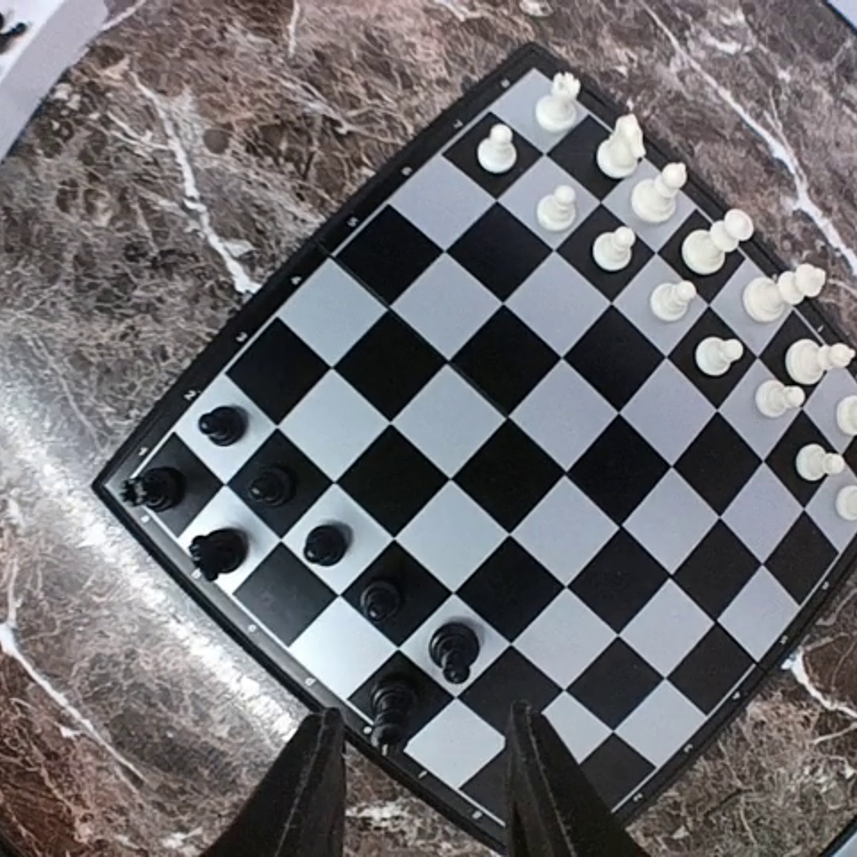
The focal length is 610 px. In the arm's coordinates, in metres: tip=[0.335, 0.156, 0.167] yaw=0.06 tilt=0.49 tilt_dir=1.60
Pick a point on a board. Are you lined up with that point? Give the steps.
Board: at (477, 400)
Spot straight below the gripper: (420, 581)
Gap right in the image ~ 0.022 m
Gap up in the image ~ 0.070 m
Image right, in the arm's axes = (cos(yaw), sin(yaw)) = (cos(0.06), sin(0.06)) = (0.998, 0.060)
Image up, in the arm's axes = (-sin(yaw), cos(yaw)) = (-0.060, 0.998)
Move = gap right * image right + gap up * image up = 0.022 * (0.998, 0.060) + 0.070 * (-0.060, 0.998) = (0.018, 0.071) m
New position = tip + move = (0.335, 0.156) + (0.018, 0.071) = (0.353, 0.227) m
Distance to move = sqrt(0.018**2 + 0.071**2) = 0.073 m
Lined up (within 0.02 m)? 0.073 >= 0.02, so no
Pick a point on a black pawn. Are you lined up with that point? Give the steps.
Black pawn: at (452, 647)
Spot straight below the gripper: (420, 581)
Gap right in the image ~ 0.013 m
Gap up in the image ~ -0.024 m
Image right, in the arm's axes = (cos(yaw), sin(yaw)) = (cos(0.06), sin(0.06)) = (0.998, 0.060)
Image up, in the arm's axes = (-sin(yaw), cos(yaw)) = (-0.060, 0.998)
Move = gap right * image right + gap up * image up = 0.013 * (0.998, 0.060) + (-0.024) * (-0.060, 0.998) = (0.014, -0.023) m
New position = tip + move = (0.335, 0.156) + (0.014, -0.023) = (0.349, 0.133) m
Distance to move = sqrt(0.014**2 + (-0.023)**2) = 0.027 m
Lined up (within 0.02 m)? 0.027 >= 0.02, so no
